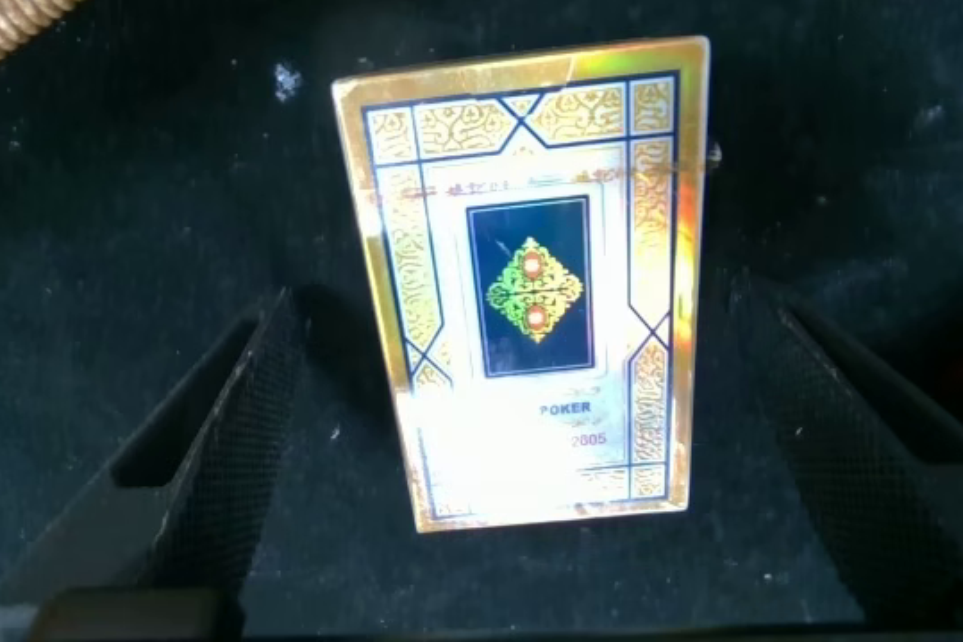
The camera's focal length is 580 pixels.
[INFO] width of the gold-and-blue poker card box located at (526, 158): 6 cm
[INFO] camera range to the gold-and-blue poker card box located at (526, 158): 10 cm
